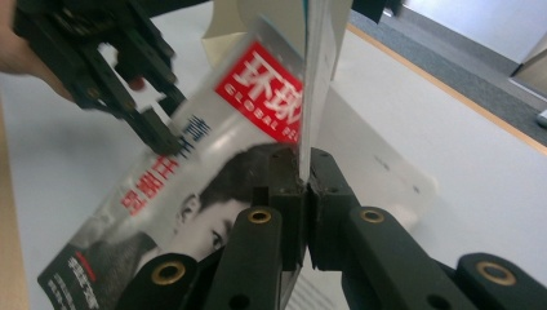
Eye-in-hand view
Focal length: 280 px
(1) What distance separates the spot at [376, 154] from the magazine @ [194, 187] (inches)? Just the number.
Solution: 8.2
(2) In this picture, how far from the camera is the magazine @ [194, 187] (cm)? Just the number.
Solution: 20.5
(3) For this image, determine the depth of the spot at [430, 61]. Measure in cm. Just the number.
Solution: 156.5
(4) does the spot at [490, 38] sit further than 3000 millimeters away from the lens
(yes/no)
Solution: No
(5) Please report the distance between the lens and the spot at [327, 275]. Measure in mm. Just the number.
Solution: 236
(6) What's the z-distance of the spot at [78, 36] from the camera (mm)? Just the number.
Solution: 173
